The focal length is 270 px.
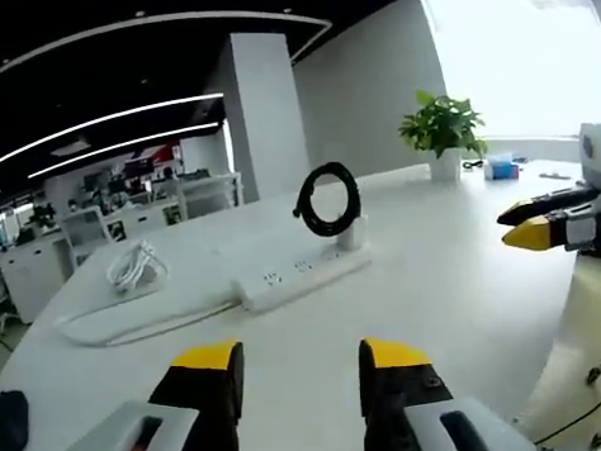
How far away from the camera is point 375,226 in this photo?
56.8cm

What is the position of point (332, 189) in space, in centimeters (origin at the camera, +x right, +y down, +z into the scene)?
(13.9, -15.4, 114.7)

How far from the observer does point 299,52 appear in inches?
125.41

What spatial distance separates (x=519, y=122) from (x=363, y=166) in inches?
75.32

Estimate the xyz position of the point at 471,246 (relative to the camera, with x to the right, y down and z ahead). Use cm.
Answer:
(27.2, 3.4, 37.0)

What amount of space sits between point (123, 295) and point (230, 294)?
20.9cm

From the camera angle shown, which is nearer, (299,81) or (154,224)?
(154,224)

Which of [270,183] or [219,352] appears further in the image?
[270,183]

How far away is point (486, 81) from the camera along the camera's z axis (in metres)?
1.68

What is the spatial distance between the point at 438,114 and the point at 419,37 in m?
1.89

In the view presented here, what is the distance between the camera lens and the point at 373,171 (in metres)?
3.05

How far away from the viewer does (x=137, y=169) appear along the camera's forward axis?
14.073ft

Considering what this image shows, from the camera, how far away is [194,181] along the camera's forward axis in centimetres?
154.7

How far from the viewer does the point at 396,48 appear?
2.23 metres

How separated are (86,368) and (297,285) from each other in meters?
0.28

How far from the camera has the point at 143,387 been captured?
0.617ft

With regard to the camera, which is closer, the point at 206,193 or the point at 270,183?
the point at 206,193

